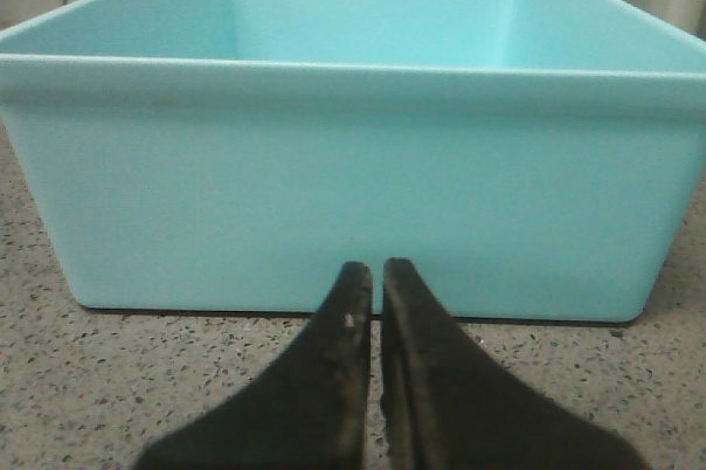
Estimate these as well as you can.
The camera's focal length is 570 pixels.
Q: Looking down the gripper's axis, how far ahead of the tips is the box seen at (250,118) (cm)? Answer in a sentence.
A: In the gripper's forward direction, the gap from the tips to the box measures 7.9 cm.
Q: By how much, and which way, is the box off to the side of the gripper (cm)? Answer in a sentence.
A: The left-right offset of the box with respect to the end effector is 3.8 cm to the left.
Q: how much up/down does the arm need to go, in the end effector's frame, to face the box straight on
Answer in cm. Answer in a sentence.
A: According to the wrist camera, the box sits relative to the claw's center line at 2.2 cm up.
